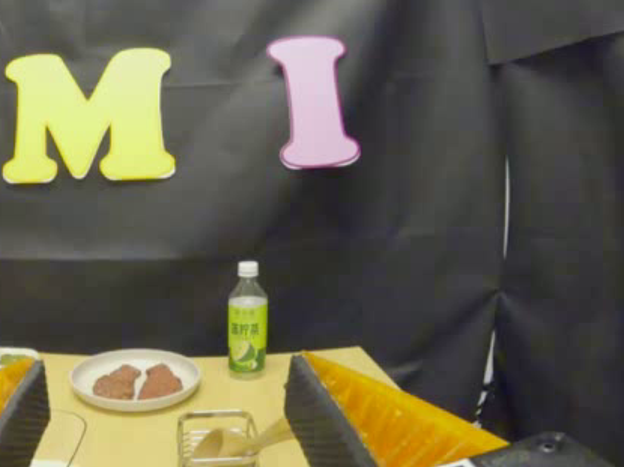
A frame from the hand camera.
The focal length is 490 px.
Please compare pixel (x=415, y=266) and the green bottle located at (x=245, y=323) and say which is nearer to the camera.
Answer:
the green bottle located at (x=245, y=323)
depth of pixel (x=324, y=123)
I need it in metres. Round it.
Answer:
0.89 m
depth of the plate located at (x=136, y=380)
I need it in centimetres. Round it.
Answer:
66 cm
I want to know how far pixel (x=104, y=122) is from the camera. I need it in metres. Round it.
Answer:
0.82 m
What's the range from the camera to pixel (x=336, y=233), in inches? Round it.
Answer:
38 in
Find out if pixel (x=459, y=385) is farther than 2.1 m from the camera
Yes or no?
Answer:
no
